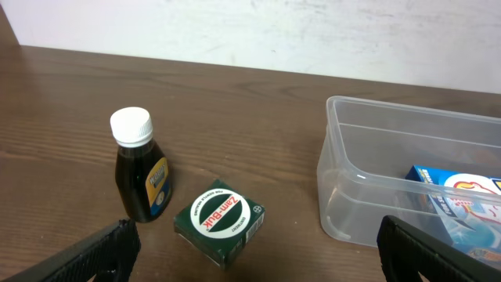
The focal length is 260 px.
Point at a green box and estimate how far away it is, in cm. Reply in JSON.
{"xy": [221, 221], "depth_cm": 23.2}
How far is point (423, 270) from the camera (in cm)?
7.0
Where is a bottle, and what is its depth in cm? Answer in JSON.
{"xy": [139, 176], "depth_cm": 21.7}
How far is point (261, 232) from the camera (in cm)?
25.7
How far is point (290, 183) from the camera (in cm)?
31.3
